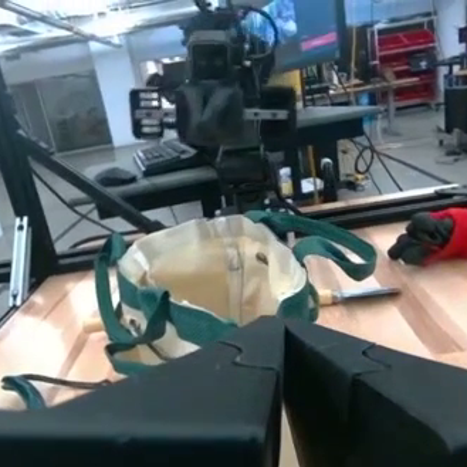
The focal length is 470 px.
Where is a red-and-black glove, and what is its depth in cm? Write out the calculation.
Location: (456, 233)
Edge pixels: (443, 211), (448, 259)
Size in pixels = √((448 - 443)² + (259 - 211)²) = 48 px
Actual size ≈ 6.1 cm
Depth = focal length · actual size / size in pixels = 470 · 6.1 / 48 = 59.7 cm
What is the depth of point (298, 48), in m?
1.036
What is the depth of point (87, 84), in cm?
432.3
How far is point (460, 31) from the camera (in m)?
4.529
